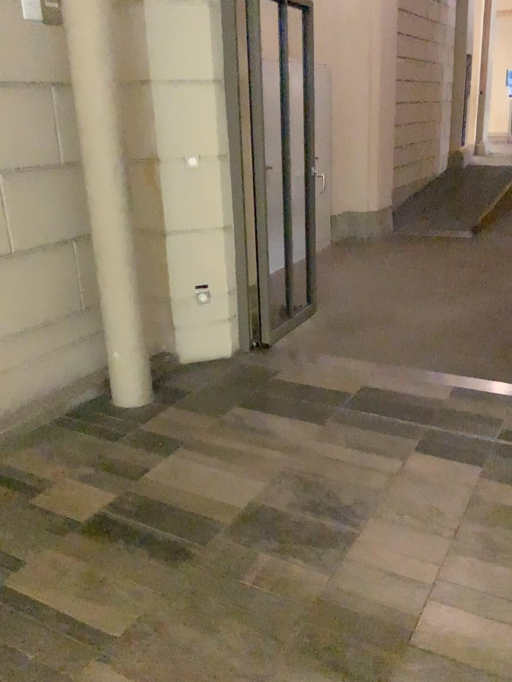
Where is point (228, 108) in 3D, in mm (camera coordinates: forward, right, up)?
(3566, -152, 1316)

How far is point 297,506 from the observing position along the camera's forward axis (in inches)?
97.1

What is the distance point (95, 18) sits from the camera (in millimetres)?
2800

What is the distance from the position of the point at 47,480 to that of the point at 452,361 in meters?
2.32

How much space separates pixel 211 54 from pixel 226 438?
2.04 metres

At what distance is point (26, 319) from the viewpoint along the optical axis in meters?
3.30

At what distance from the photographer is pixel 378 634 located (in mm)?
1847

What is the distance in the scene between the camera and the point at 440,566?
2109 mm

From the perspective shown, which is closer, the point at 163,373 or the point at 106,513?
the point at 106,513

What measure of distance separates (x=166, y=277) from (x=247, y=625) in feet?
7.46

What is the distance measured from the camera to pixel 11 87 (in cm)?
302

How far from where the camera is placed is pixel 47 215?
3323mm

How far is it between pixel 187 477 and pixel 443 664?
1.29m

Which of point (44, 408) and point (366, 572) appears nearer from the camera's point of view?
point (366, 572)

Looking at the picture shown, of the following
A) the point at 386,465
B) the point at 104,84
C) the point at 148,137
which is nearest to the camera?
the point at 386,465

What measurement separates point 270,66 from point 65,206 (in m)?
1.55

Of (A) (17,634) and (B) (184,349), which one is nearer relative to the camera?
(A) (17,634)

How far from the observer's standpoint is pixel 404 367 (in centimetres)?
370

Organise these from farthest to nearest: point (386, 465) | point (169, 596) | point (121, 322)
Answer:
point (121, 322)
point (386, 465)
point (169, 596)

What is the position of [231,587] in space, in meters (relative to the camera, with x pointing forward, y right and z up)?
(2.06, -0.08, -0.80)

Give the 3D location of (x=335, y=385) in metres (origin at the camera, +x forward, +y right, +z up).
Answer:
(3.52, 0.45, -0.24)

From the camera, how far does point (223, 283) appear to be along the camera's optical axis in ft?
12.8

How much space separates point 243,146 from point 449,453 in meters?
2.11
